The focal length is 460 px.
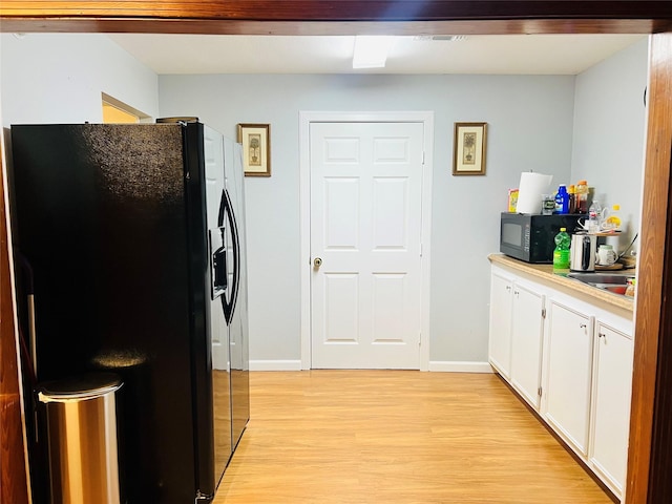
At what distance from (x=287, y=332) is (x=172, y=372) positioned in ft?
6.00

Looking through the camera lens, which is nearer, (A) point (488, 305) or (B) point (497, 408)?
(B) point (497, 408)

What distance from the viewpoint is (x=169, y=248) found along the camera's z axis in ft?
6.36

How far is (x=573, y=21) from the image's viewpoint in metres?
1.30

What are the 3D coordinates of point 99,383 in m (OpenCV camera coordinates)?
(-0.94, 0.52, 1.83)

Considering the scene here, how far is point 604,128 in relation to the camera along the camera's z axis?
3.21m

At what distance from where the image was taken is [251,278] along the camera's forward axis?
3.74 m

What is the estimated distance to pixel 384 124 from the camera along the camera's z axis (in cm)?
362

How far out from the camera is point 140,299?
1961 millimetres

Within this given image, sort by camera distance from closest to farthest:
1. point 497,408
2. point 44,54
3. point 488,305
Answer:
point 44,54 → point 497,408 → point 488,305

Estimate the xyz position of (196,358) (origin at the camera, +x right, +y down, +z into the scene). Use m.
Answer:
(-0.60, 0.46, 1.99)

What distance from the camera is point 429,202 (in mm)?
3678

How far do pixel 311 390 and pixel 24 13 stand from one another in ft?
9.20

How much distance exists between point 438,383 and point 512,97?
2291 mm

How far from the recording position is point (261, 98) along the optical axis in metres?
3.60

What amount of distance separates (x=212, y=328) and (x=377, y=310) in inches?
76.9

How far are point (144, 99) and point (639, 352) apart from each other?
3.29 meters

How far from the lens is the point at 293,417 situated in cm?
299

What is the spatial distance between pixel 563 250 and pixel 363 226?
1.48 m

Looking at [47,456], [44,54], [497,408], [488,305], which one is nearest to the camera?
[47,456]

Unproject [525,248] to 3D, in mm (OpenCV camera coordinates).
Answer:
(1305, -25, 3186)

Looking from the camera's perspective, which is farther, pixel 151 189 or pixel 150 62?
pixel 150 62

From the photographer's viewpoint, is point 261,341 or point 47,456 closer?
point 47,456
